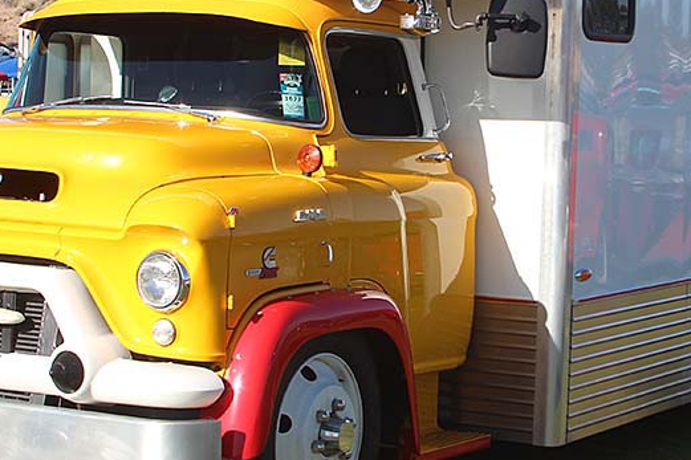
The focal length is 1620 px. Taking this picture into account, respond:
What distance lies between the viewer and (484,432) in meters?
8.05

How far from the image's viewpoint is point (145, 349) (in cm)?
630

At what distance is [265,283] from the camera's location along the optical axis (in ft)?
21.3

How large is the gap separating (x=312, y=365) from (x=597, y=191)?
212cm

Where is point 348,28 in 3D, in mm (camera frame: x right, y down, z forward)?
(12, -933, 7484)

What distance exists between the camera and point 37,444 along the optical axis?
6.28 m

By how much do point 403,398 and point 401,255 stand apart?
648 millimetres

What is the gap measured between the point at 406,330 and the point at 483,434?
3.38ft

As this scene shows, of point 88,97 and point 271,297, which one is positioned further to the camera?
point 88,97

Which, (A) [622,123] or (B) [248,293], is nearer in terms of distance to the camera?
(B) [248,293]

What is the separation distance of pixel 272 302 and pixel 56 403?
0.94 m

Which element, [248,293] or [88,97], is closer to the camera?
[248,293]

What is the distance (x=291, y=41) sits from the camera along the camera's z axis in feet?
24.0

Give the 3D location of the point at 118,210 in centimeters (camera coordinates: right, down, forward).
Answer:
(-88, -8, 631)

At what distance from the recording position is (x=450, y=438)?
25.7 feet

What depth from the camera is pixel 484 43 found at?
26.4 feet

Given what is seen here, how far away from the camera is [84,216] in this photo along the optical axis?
635 centimetres

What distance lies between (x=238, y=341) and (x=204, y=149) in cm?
86

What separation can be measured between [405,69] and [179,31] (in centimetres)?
113

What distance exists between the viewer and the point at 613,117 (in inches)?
325

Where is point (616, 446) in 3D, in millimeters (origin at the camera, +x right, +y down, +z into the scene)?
(1577, 1260, 9425)
